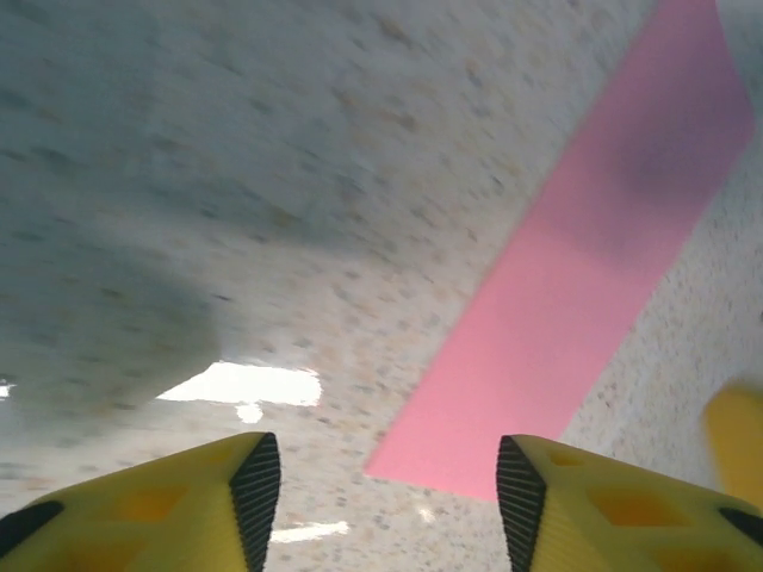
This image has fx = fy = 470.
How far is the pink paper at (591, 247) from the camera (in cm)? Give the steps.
Physical size ≈ 19.1 cm
Edges: (440, 489), (723, 39)
Size in pixels = √((723 - 440)² + (489 - 39)²) = 532 px
Distance = focal length × physical size / size in pixels = 470 × 19.1 / 532 = 16.9 cm
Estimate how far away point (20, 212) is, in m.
0.076
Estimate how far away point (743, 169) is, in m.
0.206
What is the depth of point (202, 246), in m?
0.094
